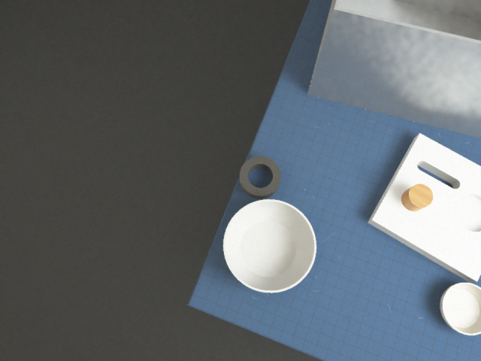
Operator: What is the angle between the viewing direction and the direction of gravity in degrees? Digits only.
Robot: 15
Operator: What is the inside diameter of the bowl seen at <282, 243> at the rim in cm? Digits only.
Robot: 10.4
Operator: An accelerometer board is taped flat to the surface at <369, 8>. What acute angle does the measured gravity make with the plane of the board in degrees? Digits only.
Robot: 90
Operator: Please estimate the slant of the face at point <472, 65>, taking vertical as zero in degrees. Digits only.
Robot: 0
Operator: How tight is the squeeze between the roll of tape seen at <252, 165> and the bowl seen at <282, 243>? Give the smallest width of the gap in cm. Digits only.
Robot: 1.4
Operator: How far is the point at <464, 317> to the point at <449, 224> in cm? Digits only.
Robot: 11.2
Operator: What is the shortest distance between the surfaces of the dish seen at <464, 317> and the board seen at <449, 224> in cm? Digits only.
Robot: 0.5
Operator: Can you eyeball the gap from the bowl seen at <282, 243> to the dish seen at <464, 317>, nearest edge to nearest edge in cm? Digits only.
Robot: 16.0
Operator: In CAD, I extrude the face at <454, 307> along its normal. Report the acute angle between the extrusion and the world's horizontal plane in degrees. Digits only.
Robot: 90
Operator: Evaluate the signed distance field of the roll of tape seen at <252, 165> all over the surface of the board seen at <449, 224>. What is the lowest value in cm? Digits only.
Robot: 12.2
